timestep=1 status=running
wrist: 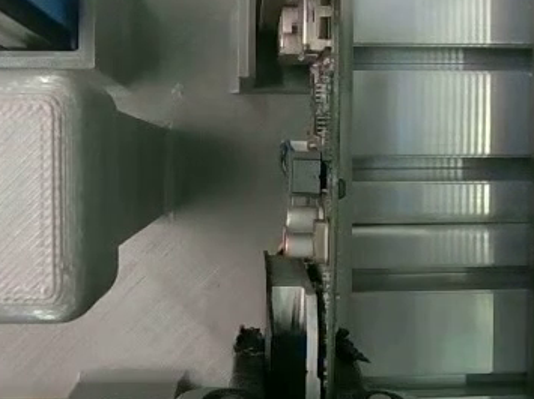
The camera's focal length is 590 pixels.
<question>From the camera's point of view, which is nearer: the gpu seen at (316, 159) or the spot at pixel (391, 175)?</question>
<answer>gpu seen at (316, 159)</answer>
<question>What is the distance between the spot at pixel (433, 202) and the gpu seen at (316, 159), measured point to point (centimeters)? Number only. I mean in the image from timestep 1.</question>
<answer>9.3</answer>
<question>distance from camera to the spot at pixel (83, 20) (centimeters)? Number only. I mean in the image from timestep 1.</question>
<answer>16.1</answer>
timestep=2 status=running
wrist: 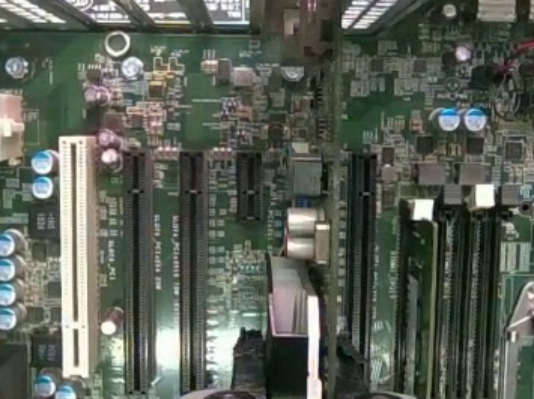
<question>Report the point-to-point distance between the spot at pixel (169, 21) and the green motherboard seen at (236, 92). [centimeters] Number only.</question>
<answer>3.5</answer>
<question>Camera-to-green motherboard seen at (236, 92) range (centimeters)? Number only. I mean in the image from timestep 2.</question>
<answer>21.5</answer>
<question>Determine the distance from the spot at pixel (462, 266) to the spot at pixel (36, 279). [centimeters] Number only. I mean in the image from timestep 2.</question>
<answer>15.7</answer>
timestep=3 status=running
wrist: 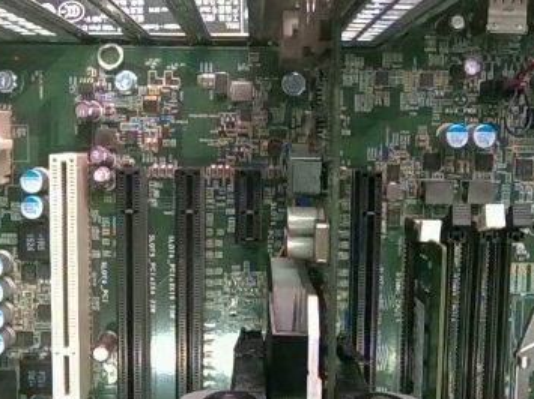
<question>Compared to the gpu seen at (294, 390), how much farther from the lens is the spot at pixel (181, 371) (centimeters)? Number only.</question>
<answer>8.3</answer>
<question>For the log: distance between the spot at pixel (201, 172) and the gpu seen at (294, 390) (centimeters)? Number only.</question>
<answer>9.7</answer>
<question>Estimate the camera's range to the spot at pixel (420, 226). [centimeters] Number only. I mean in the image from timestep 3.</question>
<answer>19.2</answer>
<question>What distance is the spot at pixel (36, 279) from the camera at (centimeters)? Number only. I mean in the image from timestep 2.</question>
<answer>21.9</answer>
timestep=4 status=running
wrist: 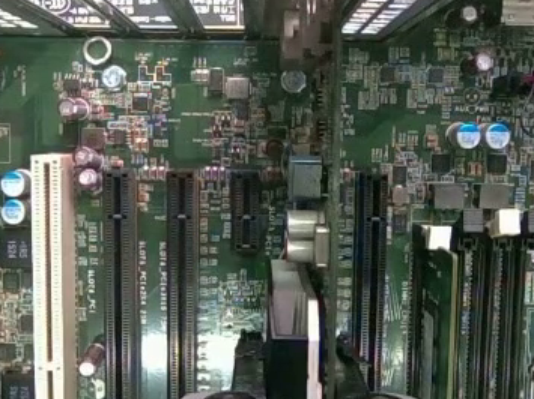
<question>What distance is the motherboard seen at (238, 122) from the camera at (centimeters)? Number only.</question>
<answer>19.3</answer>
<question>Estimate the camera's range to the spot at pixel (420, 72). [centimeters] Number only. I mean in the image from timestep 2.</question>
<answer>21.5</answer>
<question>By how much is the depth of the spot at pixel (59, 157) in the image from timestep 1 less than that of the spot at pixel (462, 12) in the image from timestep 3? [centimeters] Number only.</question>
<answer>13.0</answer>
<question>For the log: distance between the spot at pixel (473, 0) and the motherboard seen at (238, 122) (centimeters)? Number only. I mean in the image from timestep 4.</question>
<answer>8.3</answer>
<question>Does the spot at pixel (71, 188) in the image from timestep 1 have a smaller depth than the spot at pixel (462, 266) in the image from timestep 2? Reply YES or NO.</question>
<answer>YES</answer>
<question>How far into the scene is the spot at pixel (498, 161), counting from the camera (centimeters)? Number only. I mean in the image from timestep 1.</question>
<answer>21.3</answer>
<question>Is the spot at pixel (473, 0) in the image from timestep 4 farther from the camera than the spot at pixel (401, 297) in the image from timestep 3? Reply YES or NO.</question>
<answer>NO</answer>
